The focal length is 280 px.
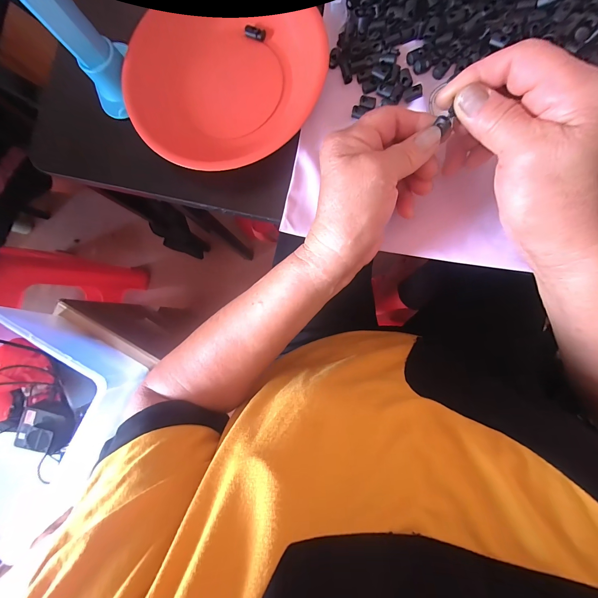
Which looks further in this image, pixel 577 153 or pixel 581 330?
pixel 581 330

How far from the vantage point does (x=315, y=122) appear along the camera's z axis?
10.49 inches

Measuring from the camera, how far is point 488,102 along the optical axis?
0.174 meters

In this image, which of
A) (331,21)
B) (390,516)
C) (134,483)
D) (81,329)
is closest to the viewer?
(390,516)

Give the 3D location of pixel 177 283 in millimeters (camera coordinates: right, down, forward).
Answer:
(-498, -65, 1150)

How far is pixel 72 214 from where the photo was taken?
3.748 ft

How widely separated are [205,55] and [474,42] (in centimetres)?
25.6

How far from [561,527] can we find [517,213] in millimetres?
171

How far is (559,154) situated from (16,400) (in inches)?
33.15

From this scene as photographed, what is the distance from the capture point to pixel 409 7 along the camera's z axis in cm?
24.5

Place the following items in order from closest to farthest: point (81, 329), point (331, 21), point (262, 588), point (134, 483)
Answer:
point (262, 588)
point (134, 483)
point (331, 21)
point (81, 329)

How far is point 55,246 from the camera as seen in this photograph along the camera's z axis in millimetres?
1197

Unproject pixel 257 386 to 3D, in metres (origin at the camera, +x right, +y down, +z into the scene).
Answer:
(-0.039, 0.083, 0.265)

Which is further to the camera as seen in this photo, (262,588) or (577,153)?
(577,153)

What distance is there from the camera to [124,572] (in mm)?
135

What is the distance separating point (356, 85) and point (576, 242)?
0.226 m

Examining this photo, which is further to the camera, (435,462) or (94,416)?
(94,416)

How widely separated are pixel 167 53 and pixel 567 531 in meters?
0.470

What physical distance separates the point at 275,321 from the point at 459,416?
0.479ft

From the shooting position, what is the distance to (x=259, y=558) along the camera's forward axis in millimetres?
124

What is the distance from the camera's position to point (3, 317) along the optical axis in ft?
1.438

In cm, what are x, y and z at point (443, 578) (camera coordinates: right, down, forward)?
(6.5, 12.6, 12.6)

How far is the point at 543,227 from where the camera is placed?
0.175 metres
